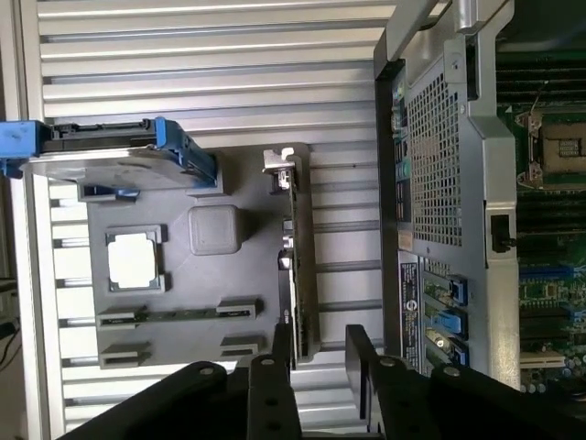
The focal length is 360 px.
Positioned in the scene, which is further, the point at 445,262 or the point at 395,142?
the point at 395,142

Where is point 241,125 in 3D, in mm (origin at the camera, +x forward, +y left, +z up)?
(356, 50, 98)

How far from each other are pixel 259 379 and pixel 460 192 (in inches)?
6.70

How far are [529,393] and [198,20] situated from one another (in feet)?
1.577

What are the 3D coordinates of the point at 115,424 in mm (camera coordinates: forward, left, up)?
(74, 37, -42)

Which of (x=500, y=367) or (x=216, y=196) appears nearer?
(x=500, y=367)

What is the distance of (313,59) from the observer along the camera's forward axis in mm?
354

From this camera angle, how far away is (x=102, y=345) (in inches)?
13.72

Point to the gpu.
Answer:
(298, 247)

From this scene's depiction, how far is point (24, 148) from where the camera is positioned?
18.5 centimetres

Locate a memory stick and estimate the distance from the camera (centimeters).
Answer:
(179, 313), 34.1 centimeters

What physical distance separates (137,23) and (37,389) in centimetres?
37.8

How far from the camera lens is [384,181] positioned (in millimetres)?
338

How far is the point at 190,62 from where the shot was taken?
356mm

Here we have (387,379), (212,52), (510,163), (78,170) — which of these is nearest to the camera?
(387,379)

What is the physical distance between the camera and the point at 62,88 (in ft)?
1.171

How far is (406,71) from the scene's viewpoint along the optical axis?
29.7 cm

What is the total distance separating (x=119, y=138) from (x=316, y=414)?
31.1 cm

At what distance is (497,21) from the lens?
199 mm
